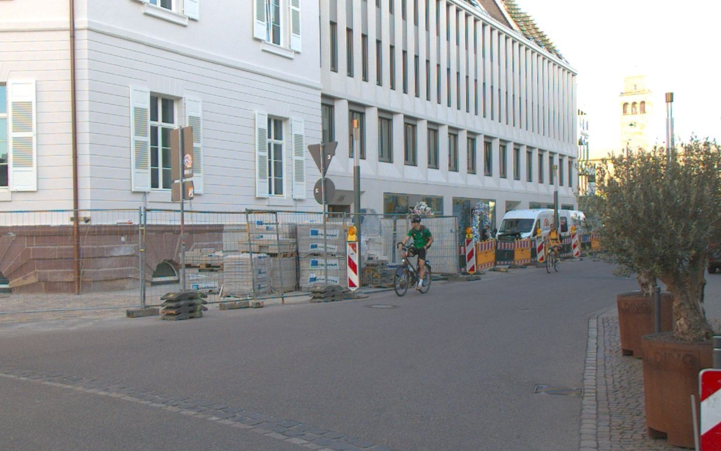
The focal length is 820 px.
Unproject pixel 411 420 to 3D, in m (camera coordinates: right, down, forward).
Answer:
(0.45, 1.63, 7.15)

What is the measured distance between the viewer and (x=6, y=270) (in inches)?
820

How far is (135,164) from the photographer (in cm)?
2198

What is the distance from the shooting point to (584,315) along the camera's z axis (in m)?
15.3

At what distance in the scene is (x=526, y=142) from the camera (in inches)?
2111

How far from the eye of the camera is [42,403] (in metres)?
7.37

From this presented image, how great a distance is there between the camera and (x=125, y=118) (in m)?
21.8

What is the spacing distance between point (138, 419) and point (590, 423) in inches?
153

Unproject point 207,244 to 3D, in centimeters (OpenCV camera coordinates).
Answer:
(-465, 56, 2462)

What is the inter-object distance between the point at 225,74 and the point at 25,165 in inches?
285

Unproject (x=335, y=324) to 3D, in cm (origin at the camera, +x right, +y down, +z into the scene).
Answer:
(-41, 157, 1357)

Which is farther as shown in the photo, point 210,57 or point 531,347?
point 210,57

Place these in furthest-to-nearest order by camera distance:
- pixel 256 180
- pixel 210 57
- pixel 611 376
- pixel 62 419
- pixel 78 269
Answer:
1. pixel 256 180
2. pixel 210 57
3. pixel 78 269
4. pixel 611 376
5. pixel 62 419

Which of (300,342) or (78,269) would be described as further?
(78,269)

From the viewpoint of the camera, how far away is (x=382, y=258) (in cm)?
2668

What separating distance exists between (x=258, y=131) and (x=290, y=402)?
1992 cm

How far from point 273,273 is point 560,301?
719 cm

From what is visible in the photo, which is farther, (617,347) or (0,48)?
(0,48)

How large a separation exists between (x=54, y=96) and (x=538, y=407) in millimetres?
16910

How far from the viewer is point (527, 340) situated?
1210 cm

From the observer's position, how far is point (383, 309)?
52.2 ft

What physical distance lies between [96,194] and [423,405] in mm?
15411

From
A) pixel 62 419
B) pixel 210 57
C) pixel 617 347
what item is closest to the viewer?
pixel 62 419
